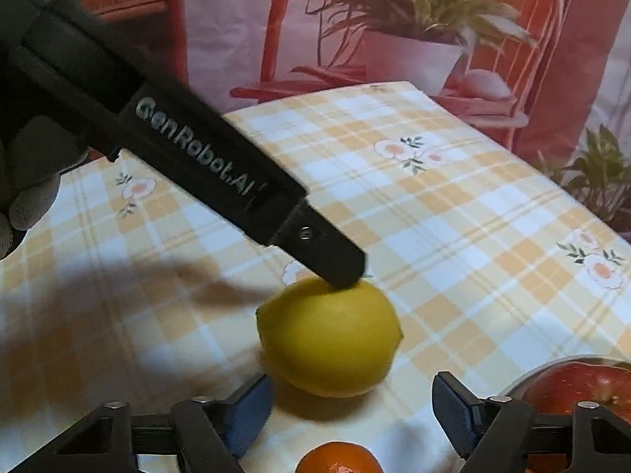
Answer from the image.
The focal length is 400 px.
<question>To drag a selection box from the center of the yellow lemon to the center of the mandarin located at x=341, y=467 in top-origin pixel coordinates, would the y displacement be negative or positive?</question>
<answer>positive</answer>
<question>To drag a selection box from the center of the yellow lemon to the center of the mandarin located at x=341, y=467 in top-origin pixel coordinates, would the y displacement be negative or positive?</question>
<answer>positive</answer>
